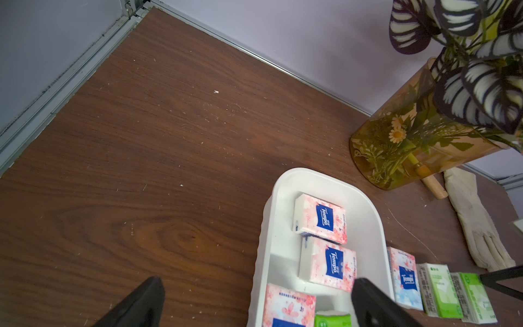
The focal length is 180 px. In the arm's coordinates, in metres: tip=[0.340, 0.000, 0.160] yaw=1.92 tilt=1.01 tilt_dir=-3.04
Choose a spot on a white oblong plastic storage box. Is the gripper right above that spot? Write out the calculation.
White oblong plastic storage box: at (276, 268)
Where the gripper would land: (216, 283)
Error right in the image ≈ 0.076 m
Error up in the image ≈ 0.016 m
Image right, in the arm's axes = (cos(yaw), sin(yaw)) = (cos(1.92), sin(1.92)) = (-0.342, 0.940)
Image up, in the arm's axes = (-sin(yaw), cos(yaw)) = (-0.940, -0.342)
Move = error right × image right + error up × image up = 0.076 × (-0.342, 0.940) + 0.016 × (-0.940, -0.342) = (-0.041, 0.066) m
New position = tip + move = (0.340, 0.000) + (-0.041, 0.066) = (0.299, 0.066) m
Length of the move = √((-0.041)² + 0.066²) = 0.078 m
Lined up (within 0.02 m)? 0.078 ≥ 0.02, so no
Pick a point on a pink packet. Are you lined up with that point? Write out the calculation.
Pink packet: at (289, 308)
Where the gripper would land: (216, 283)
Error right in the image ≈ 0.065 m
Error up in the image ≈ -0.020 m
Image right, in the arm's axes = (cos(yaw), sin(yaw)) = (cos(1.92), sin(1.92)) = (-0.342, 0.940)
Image up, in the arm's axes = (-sin(yaw), cos(yaw)) = (-0.940, -0.342)
Move = error right × image right + error up × image up = 0.065 × (-0.342, 0.940) + (-0.020) × (-0.940, -0.342) = (-0.003, 0.068) m
New position = tip + move = (0.340, 0.000) + (-0.003, 0.068) = (0.337, 0.068) m
Length of the move = √((-0.003)² + 0.068²) = 0.068 m
Lined up (within 0.02 m)? 0.068 ≥ 0.02, so no
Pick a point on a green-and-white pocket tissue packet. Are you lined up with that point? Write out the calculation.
Green-and-white pocket tissue packet: at (469, 287)
Where the gripper would land: (216, 283)
Error right in the image ≈ 0.433 m
Error up in the image ≈ -0.008 m
Image right, in the arm's axes = (cos(yaw), sin(yaw)) = (cos(1.92), sin(1.92)) = (-0.342, 0.940)
Image up, in the arm's axes = (-sin(yaw), cos(yaw)) = (-0.940, -0.342)
Move = error right × image right + error up × image up = 0.433 × (-0.342, 0.940) + (-0.008) × (-0.940, -0.342) = (-0.141, 0.410) m
New position = tip + move = (0.340, 0.000) + (-0.141, 0.410) = (0.199, 0.410) m
Length of the move = √((-0.141)² + 0.410²) = 0.434 m
Lined up (within 0.02 m)? 0.434 ≥ 0.02, so no
